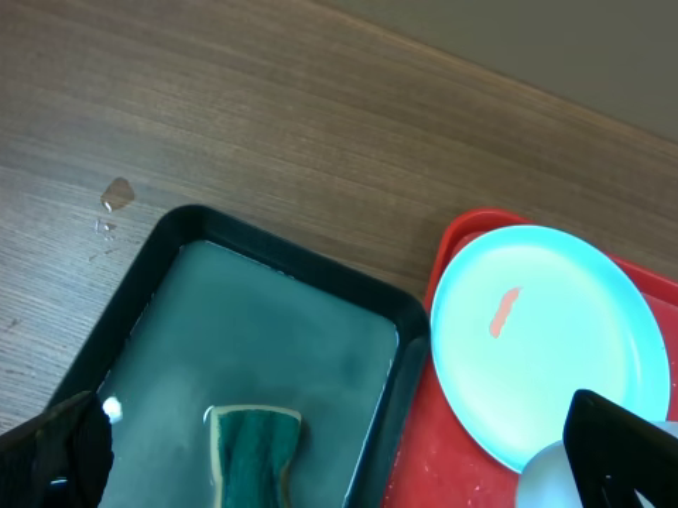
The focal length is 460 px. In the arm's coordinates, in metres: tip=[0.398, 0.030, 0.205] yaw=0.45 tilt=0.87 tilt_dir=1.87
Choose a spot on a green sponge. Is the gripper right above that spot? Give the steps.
Green sponge: at (254, 429)
Where the gripper would land: (279, 435)
Offset right in the image ≈ -0.014 m
Offset up in the image ≈ 0.002 m
Image right, in the arm's axes = (cos(yaw), sin(yaw)) = (cos(0.45), sin(0.45)) = (0.900, 0.435)
Image up, in the arm's axes = (-sin(yaw), cos(yaw)) = (-0.435, 0.900)
Move = offset right × image right + offset up × image up = -0.014 × (0.900, 0.435) + 0.002 × (-0.435, 0.900) = (-0.013, -0.004) m
Goal = tip + move = (0.398, 0.030) + (-0.013, -0.004) = (0.385, 0.026) m
Length of the move = √((-0.013)² + (-0.004)²) = 0.014 m
Lined up (within 0.02 m)? 0.014 < 0.02, so yes
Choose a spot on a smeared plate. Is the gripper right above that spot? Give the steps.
Smeared plate: at (545, 332)
Where the gripper would land: (279, 435)
Offset right in the image ≈ 0.198 m
Offset up in the image ≈ 0.075 m
Image right, in the arm's axes = (cos(yaw), sin(yaw)) = (cos(0.45), sin(0.45)) = (0.900, 0.435)
Image up, in the arm's axes = (-sin(yaw), cos(yaw)) = (-0.435, 0.900)
Move = offset right × image right + offset up × image up = 0.198 × (0.900, 0.435) + 0.075 × (-0.435, 0.900) = (0.146, 0.154) m
Goal = tip + move = (0.398, 0.030) + (0.146, 0.154) = (0.544, 0.184) m
Length of the move = √(0.146² + 0.154²) = 0.212 m
Lined up (within 0.02 m)? 0.212 ≥ 0.02, so no
